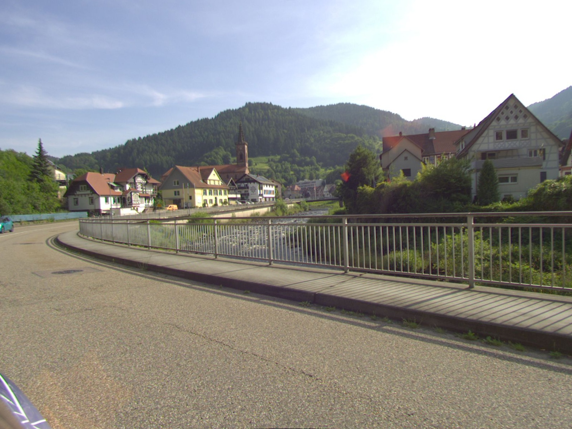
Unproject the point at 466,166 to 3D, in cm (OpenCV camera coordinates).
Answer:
(1946, -500, 3795)

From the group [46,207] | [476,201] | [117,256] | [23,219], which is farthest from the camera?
[46,207]

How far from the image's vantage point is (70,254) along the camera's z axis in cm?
1688

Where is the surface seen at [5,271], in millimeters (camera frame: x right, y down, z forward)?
(-8731, 1733, 11287)

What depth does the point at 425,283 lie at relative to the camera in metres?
27.5

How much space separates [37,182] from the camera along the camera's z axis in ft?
228

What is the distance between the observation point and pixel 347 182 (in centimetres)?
5343

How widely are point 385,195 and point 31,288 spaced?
38.7m

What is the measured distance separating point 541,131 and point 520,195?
8817 mm

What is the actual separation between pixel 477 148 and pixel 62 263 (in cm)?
4474

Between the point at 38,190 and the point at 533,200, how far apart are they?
75.3 metres

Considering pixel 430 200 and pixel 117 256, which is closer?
pixel 117 256

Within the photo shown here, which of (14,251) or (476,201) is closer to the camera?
(14,251)

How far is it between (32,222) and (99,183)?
28654 mm

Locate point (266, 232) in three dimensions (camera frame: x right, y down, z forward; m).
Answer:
(-0.49, 0.44, 8.83)

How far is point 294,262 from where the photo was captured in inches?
328

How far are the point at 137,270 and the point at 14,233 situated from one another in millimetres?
36220

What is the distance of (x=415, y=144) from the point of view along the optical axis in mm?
71380

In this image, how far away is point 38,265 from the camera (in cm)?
1275

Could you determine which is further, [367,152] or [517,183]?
[367,152]

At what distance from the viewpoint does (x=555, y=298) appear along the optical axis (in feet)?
69.8

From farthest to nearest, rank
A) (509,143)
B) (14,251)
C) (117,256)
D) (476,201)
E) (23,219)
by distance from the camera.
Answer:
(23,219) > (509,143) > (476,201) > (14,251) > (117,256)

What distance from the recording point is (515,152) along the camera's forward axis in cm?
4209
